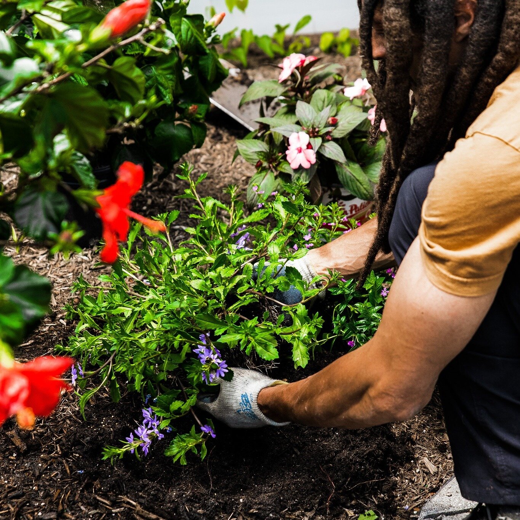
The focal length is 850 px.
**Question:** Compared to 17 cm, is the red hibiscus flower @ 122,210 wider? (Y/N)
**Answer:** N

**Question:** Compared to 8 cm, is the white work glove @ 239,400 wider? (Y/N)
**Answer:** Y

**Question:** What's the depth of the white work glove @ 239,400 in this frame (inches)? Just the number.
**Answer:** 54.7

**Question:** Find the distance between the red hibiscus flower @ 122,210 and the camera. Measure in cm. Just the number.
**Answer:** 86.2

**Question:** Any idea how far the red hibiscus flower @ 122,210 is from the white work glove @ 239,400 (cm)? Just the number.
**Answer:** 60.8

